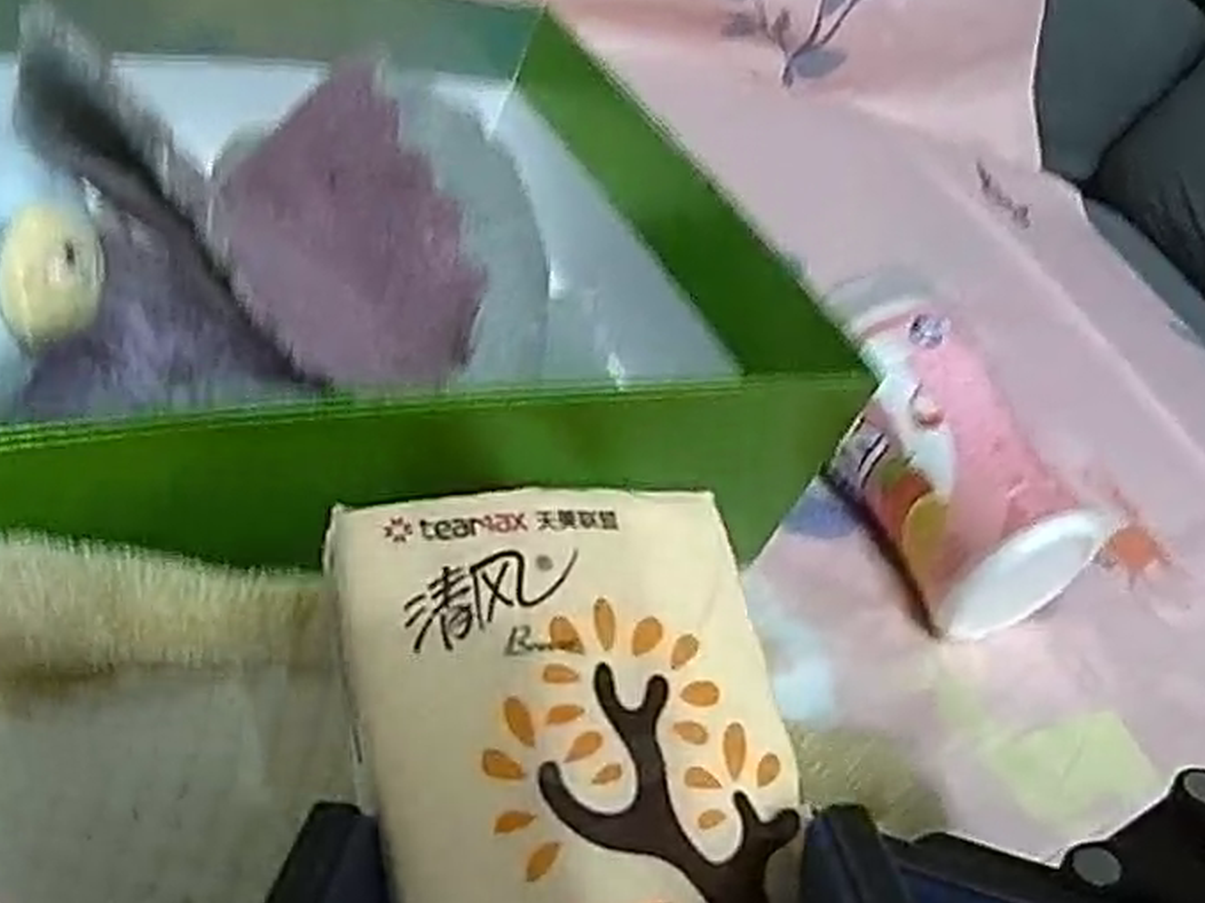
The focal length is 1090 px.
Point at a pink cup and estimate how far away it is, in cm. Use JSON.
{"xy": [960, 481], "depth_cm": 29.0}
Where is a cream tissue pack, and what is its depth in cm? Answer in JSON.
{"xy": [581, 765], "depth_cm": 12.1}
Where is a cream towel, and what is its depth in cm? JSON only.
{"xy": [144, 712], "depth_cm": 15.7}
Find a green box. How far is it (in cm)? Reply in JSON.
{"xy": [181, 534], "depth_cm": 17.5}
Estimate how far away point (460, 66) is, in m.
0.342
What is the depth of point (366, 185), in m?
0.236
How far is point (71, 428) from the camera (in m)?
0.147
